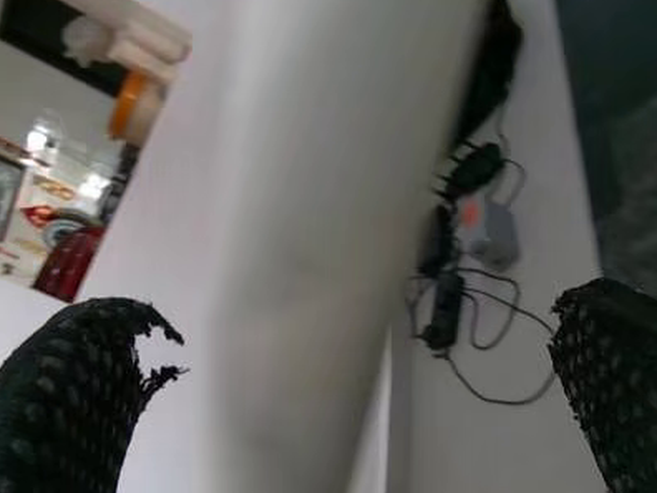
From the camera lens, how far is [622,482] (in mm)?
82

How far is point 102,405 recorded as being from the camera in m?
0.08

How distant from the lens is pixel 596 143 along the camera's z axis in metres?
0.30

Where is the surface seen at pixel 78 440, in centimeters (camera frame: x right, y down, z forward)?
(-2.7, 2.1, 7.1)

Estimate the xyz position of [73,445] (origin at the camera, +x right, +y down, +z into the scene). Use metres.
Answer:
(-0.027, 0.021, 0.070)

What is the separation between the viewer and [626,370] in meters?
0.08

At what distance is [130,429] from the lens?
3.39 inches

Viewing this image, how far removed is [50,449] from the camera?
6.6 centimetres

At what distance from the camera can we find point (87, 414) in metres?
0.07

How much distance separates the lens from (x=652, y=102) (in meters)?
0.27

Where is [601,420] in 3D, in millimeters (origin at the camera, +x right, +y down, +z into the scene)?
(36, 23, 88)

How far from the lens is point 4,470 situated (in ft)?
0.20
